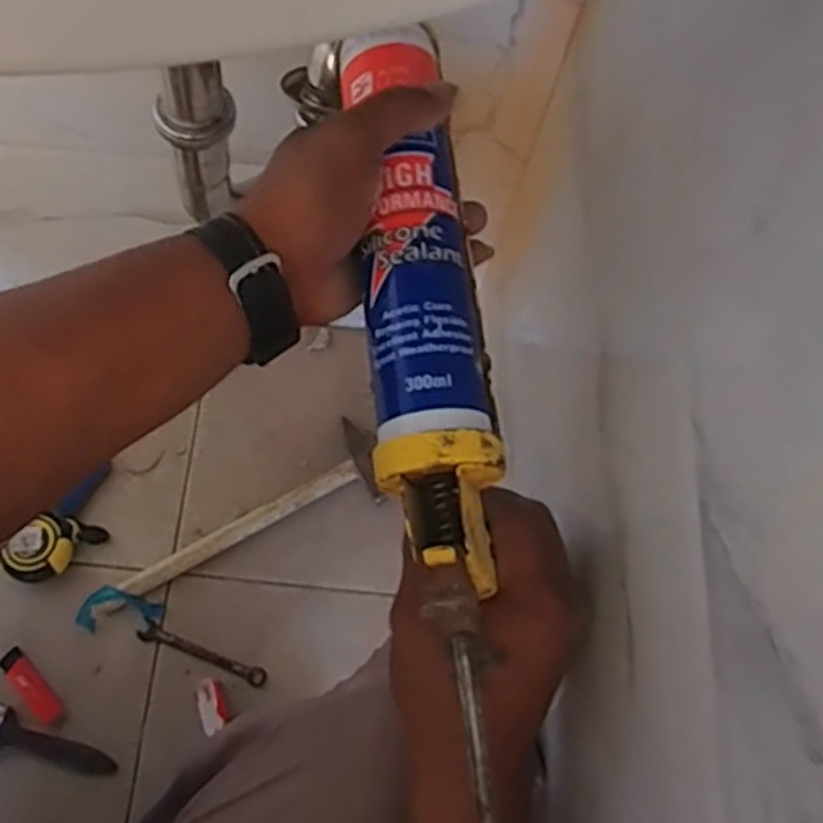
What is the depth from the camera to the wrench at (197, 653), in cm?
82.5
